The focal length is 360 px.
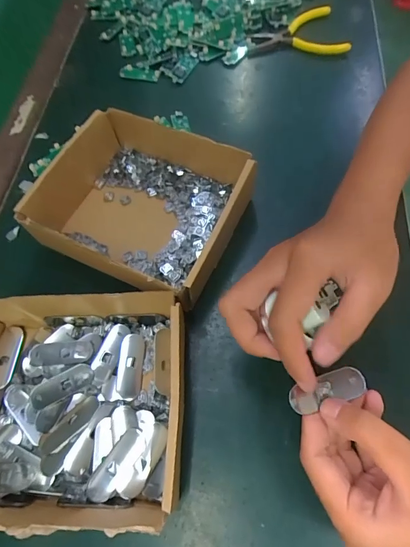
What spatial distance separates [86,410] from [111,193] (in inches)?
8.07

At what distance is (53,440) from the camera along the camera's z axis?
0.853 ft

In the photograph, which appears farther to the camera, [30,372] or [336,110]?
[336,110]

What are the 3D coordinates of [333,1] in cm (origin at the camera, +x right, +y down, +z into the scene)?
(17.3, -36.7, 48.9)

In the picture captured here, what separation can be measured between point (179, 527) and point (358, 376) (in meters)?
0.154

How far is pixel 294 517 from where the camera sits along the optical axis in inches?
9.43

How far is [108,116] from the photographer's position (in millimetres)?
355

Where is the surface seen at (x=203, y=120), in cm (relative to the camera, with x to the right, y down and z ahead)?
(-0.1, -17.4, 41.3)

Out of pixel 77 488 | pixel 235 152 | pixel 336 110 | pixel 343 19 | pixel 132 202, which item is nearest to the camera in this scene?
pixel 77 488

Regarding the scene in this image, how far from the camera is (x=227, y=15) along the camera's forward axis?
466mm

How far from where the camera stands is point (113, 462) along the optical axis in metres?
0.248

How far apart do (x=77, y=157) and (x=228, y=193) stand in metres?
0.146

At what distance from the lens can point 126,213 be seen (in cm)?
35.7

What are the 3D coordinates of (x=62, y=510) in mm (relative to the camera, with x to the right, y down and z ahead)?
(-89, 148, 227)

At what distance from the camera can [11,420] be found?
270 millimetres

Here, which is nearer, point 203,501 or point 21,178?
point 203,501

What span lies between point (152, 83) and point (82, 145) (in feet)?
0.528

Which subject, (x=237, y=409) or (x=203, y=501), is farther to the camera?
(x=237, y=409)

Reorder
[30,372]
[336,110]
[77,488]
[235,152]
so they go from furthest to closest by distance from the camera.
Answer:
1. [336,110]
2. [235,152]
3. [30,372]
4. [77,488]

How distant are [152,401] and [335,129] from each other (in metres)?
0.350

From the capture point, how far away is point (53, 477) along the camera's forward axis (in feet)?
0.816

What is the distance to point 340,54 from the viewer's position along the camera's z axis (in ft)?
1.447

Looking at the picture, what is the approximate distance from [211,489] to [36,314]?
0.610ft
